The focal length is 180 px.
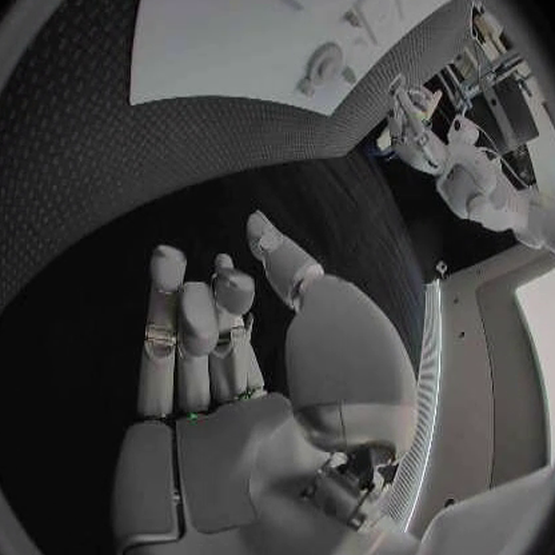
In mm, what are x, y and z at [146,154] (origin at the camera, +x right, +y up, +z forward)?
(-150, 119, 158)

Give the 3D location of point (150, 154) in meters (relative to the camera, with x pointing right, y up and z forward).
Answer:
(-0.148, 0.120, 0.162)

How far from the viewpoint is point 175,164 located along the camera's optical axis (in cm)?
20.8

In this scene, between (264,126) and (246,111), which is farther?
(264,126)

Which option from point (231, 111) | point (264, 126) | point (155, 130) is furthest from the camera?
point (264, 126)

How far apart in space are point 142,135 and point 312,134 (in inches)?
15.07

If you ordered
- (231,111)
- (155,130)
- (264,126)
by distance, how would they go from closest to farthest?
1. (155,130)
2. (231,111)
3. (264,126)

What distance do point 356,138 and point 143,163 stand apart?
715 mm

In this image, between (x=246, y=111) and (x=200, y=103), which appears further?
(x=246, y=111)

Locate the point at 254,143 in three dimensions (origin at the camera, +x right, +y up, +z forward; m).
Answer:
(-0.040, 0.196, 0.294)

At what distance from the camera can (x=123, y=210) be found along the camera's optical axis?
18.9 cm

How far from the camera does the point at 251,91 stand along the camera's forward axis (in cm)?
18.5

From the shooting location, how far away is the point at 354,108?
37.6 centimetres

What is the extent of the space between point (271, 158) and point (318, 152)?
228 millimetres

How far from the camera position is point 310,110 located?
296 mm

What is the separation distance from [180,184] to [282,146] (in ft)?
0.76

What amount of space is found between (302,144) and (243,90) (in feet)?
0.90

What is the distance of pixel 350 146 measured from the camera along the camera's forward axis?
0.64 metres

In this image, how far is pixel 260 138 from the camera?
0.960ft

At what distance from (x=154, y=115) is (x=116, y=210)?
0.395 ft

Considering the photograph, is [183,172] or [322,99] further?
[322,99]

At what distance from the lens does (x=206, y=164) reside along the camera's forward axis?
0.838 feet

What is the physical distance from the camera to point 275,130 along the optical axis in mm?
297
